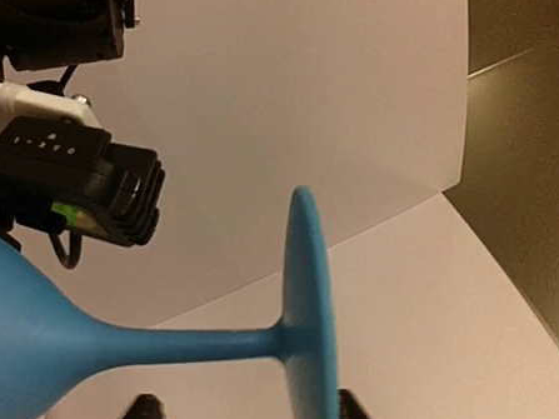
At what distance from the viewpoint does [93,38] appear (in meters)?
0.169

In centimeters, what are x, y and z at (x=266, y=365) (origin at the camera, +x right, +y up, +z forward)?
(-1.9, -27.0, 71.0)

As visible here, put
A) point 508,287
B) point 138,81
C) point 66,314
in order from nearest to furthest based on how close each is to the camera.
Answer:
1. point 66,314
2. point 138,81
3. point 508,287

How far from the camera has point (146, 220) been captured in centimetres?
12.6

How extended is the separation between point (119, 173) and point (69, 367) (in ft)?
0.173

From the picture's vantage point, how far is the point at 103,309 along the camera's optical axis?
720mm

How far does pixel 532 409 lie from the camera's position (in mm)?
549

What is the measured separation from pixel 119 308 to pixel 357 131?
514 mm

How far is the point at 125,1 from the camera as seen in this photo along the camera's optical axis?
180mm

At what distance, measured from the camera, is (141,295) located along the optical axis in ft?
2.388

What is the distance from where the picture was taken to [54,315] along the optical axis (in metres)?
0.093

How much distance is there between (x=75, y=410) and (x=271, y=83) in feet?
2.303

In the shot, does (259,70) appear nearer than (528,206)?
Yes

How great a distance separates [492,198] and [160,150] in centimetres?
70.2

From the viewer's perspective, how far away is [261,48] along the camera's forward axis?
19.52 inches

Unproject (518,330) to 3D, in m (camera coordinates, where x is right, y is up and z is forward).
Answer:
(0.405, -0.205, 0.634)

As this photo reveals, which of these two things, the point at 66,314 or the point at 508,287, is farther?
the point at 508,287

